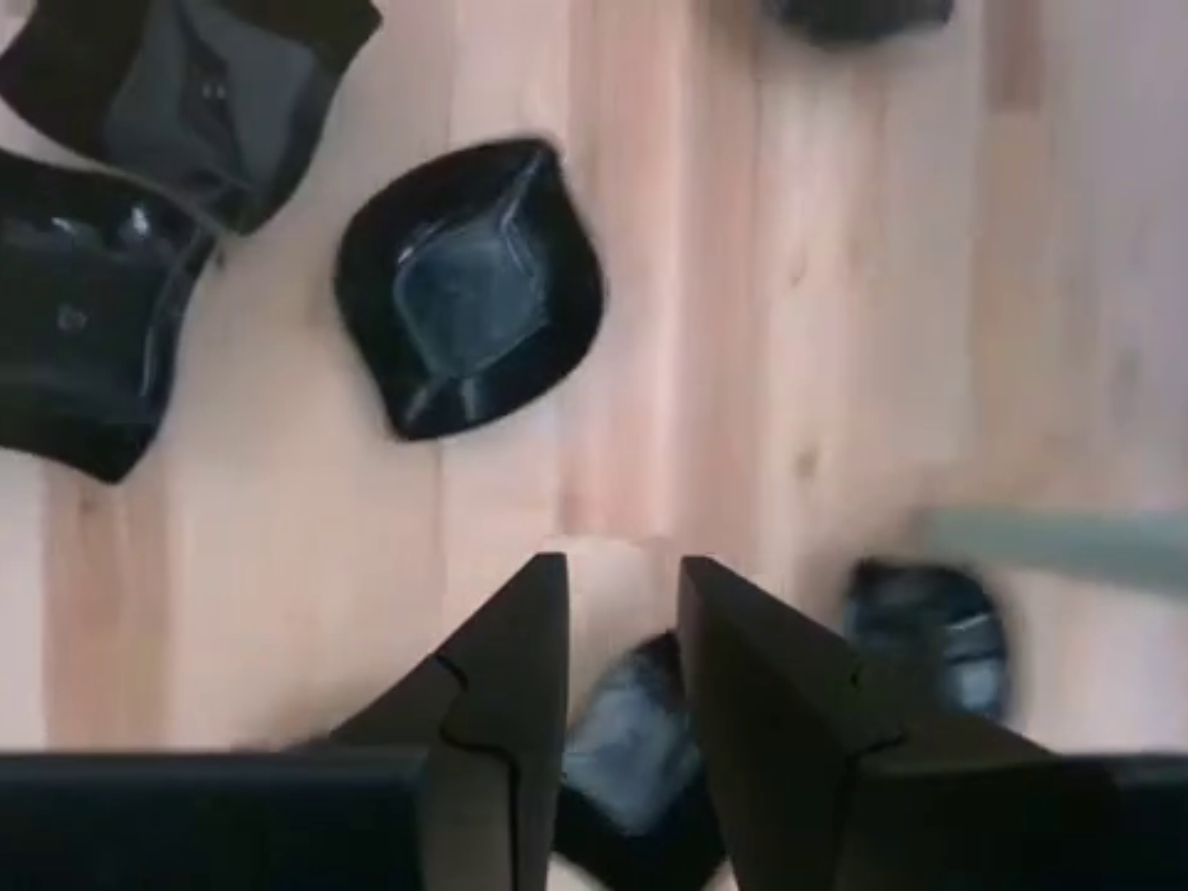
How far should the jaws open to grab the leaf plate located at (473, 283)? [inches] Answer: 3.4 in
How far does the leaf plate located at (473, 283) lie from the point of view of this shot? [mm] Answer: 272 mm
